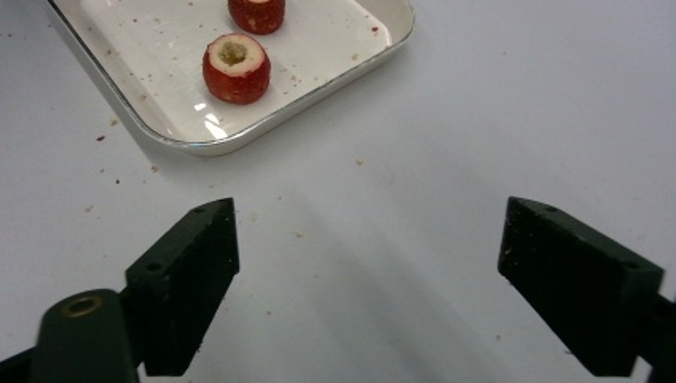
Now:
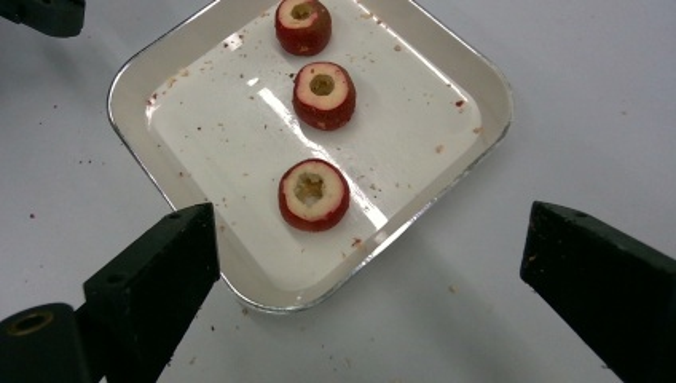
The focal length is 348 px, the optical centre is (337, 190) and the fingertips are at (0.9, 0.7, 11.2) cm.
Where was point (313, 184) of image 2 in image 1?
[237, 56]
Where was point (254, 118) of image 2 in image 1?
[190, 19]
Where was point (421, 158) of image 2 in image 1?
[338, 62]
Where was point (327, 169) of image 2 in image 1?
[251, 42]
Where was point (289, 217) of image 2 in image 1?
[210, 75]
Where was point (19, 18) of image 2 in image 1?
out of view
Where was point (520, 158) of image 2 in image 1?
[422, 73]
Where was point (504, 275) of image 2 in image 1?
[404, 155]
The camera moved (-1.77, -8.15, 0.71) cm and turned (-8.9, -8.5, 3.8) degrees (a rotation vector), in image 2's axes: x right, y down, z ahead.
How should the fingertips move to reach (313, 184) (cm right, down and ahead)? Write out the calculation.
In image 1: (237, 56)
Lens distortion: small
Without the rotation = (237, 56) rotated by (8.9, 8.5, -3.8) degrees = (275, 1)
Disparity in y = 1 - 184 = -183 px
Pixels from centre = 1 - 190 = -189 px
Depth = (focal length × move down - pixels from centre × move ahead) / disparity = (348 × (-8.15) - (-189) × 0.71) / (-183) = (-2836.2 - (-134.19)) / (-183) = -2702.01 / (-183) = 14.8 cm
Right of the camera = (x - centre x) × depth / focal length = (313 - 337) × 14.8 / 348 = -1.0 cm
Down from the camera = (y - centre y) × depth / focal length = (184 - 190) × 14.8 / 348 = -0.3 cm
Offset = (right, down, depth) - fingertips = (-1.0, -0.3, 14.8) - (0.9, 0.7, 11.2) = (-1.9, -1.0, 3.6) cm
Would closing now pinch that exact spot? no
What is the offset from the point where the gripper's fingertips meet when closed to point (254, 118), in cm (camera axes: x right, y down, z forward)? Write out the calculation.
In image 1: (190, 19)
Lens distortion: small
Without the rotation = (190, 19) rotated by (8.9, 8.5, -3.8) degrees = (225, -33)
Disparity in y = -33 - 118 = -151 px
Pixels from centre = -33 - 190 = -223 px
Depth = (focal length × move down - pixels from centre × move ahead) / disparity = (348 × (-8.15) - (-223) × 0.71) / (-151) = (-2836.2 - (-158.33)) / (-151) = -2677.87 / (-151) = 17.7 cm
Right of the camera = (x - centre x) × depth / focal length = (254 - 337) × 17.7 / 348 = -4.2 cm
Down from the camera = (y - centre y) × depth / focal length = (118 - 190) × 17.7 / 348 = -3.7 cm
Offset = (right, down, depth) - fingertips = (-4.2, -3.7, 17.7) - (0.9, 0.7, 11.2) = (-5.1, -4.4, 6.5) cm
Would closing now pinch that exact spot? no
